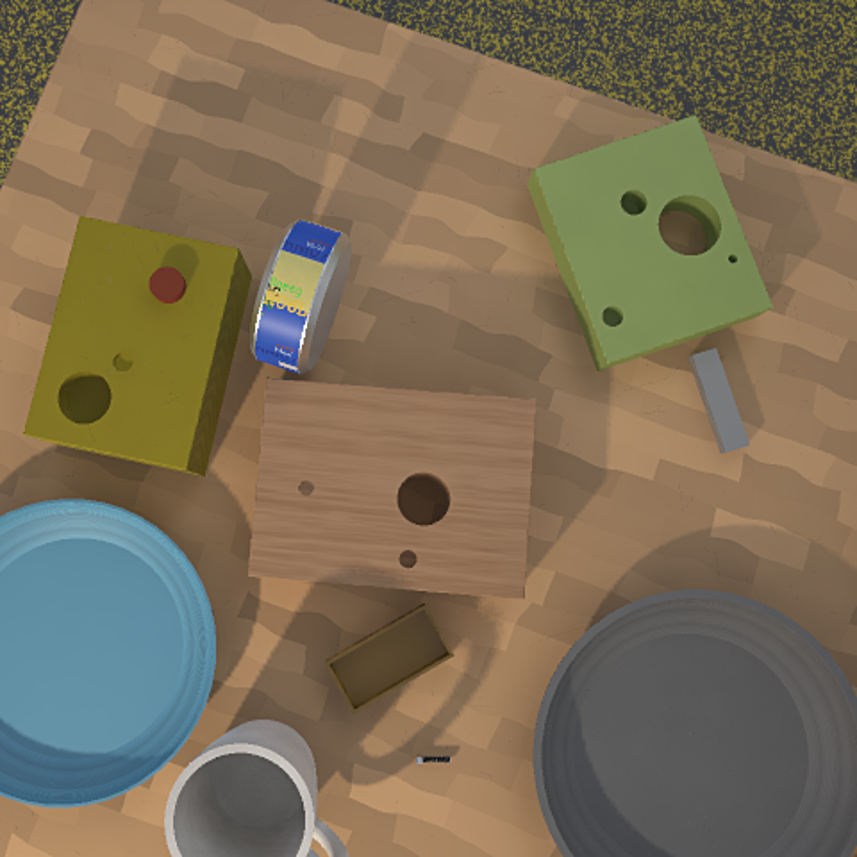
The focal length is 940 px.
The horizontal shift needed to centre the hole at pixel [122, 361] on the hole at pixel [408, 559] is 19.4 centimeters.
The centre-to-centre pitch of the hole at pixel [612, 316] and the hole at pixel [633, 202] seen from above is 7.2 centimeters.
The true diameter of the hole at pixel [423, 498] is 3.0 centimeters.
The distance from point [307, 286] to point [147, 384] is 10.7 centimeters.
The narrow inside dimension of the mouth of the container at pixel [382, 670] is 3.0 centimeters.
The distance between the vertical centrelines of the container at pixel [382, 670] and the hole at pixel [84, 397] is 22.6 centimeters.
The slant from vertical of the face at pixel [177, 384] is 90°.
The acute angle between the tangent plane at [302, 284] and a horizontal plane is 3°.
